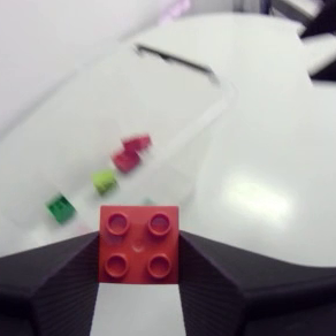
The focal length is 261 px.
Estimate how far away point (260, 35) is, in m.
0.633
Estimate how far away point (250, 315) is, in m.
0.038
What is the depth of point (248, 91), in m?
0.486
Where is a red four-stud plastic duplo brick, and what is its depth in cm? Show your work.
Pixel: (139, 244)
Opposite edges: (137, 206), (137, 283)
Size in pixels = 283 - 206 = 77 px
Actual size ≈ 3.1 cm
Distance from the camera = focal length * actual size / size in pixels = 261 * 3.1 / 77 = 10.5 cm
